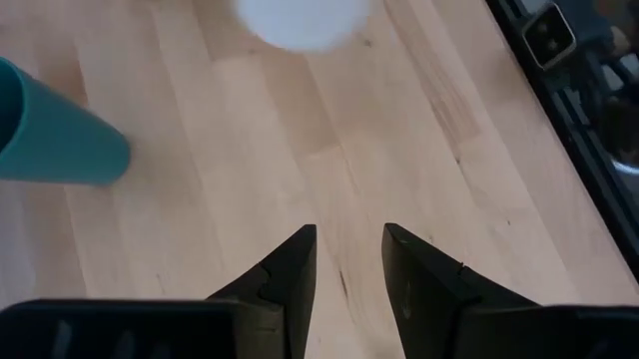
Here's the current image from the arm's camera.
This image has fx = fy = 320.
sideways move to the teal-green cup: Left by 205 millimetres
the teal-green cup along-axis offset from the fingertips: 137 millimetres
